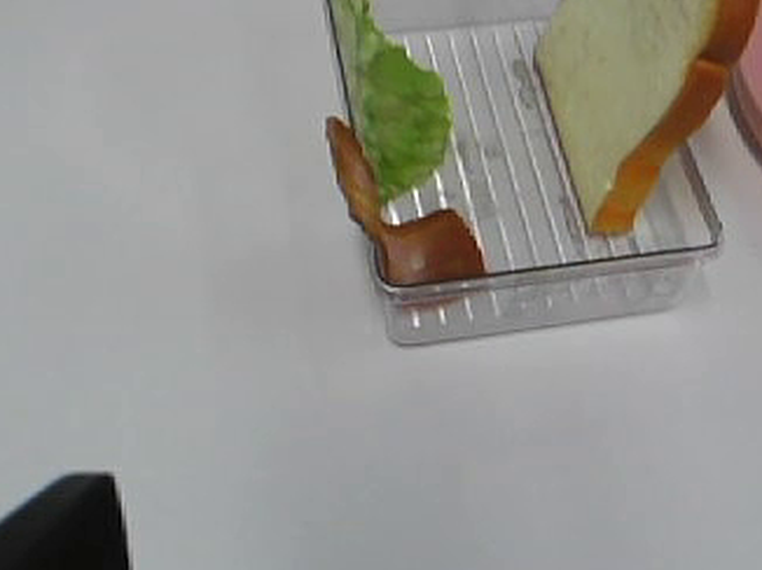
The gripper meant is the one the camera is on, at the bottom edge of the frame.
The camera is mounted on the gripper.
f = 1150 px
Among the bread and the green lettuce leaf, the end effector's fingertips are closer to the bread.
